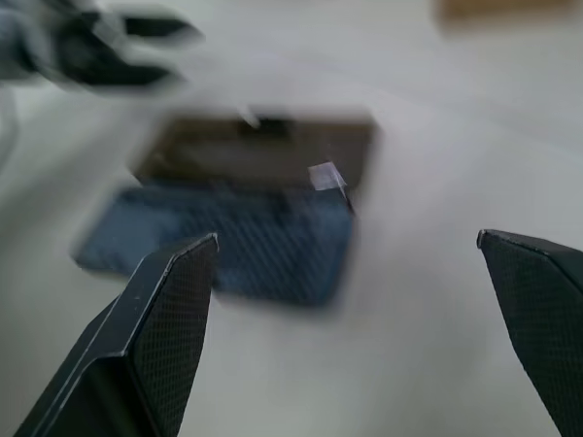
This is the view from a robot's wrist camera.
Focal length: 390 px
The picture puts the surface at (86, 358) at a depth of 0.056 meters.
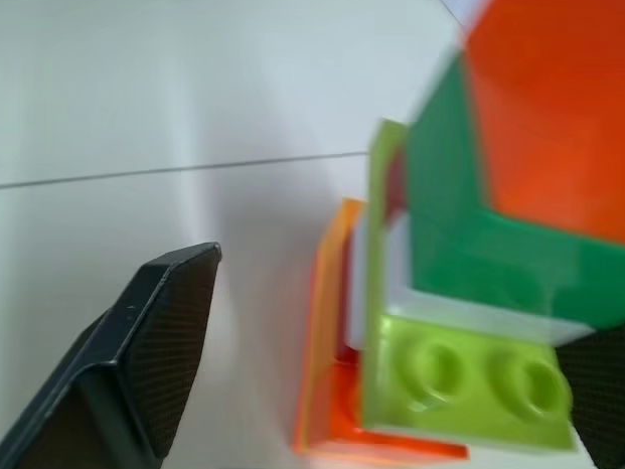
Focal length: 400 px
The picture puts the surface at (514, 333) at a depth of 0.067 meters.
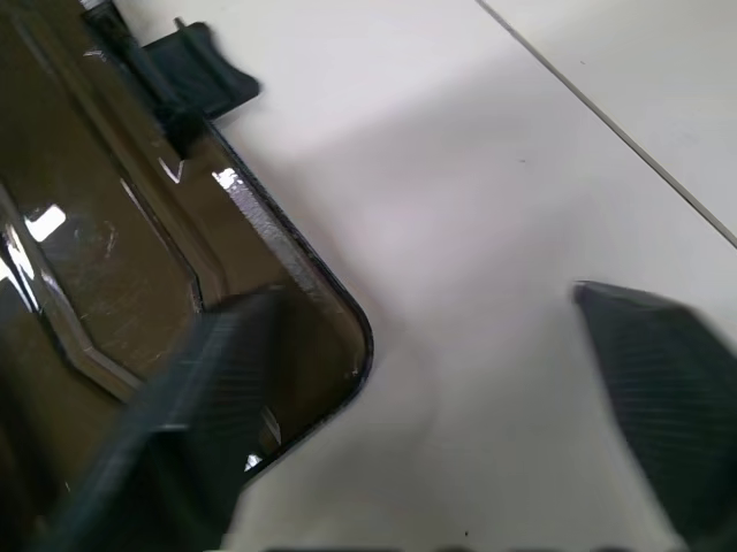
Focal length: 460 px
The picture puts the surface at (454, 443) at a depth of 0.095 meters.
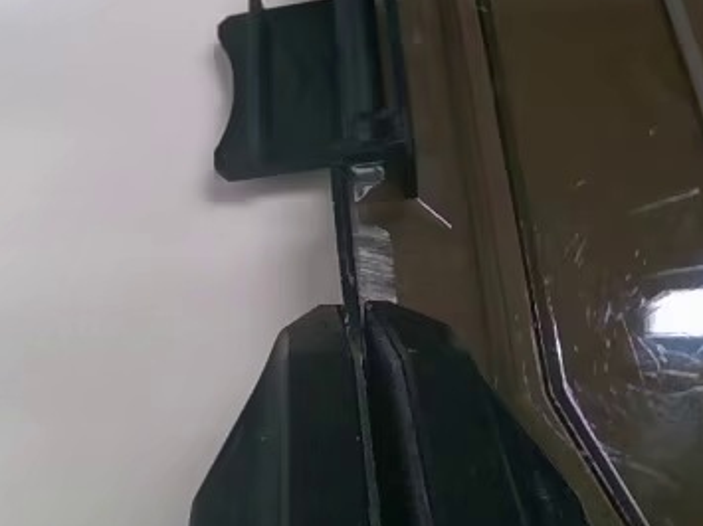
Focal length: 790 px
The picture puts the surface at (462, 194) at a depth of 0.116 meters.
